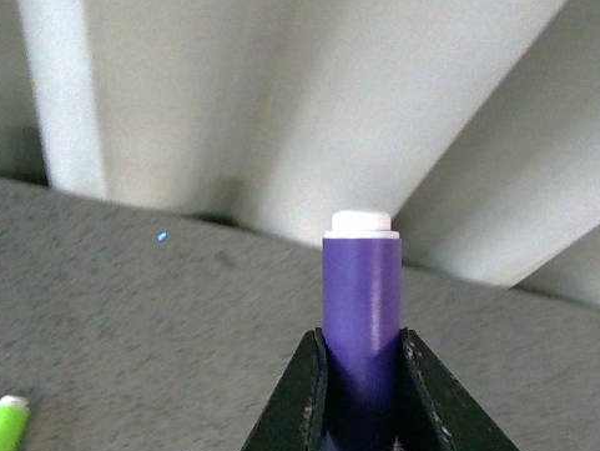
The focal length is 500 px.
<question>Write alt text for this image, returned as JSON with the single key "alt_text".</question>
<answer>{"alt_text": "Black gripper fingers holding a purple cylinder with a white tip over a grey surface"}</answer>
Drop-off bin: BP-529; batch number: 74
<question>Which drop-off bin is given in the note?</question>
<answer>The drop-off bin is BP-529.</answer>
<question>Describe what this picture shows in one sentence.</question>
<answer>A black gripper holds an upright purple cylinder with a white tip above a grey surface, with a pale folded backdrop behind and part of a green object at the lower left.</answer>
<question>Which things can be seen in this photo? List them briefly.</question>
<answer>Purple pen-like cylinder, black gripper fingers, green object, small blue speck, grey surface, pale folded backdrop</answer>
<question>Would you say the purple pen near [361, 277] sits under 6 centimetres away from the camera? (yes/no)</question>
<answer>no</answer>
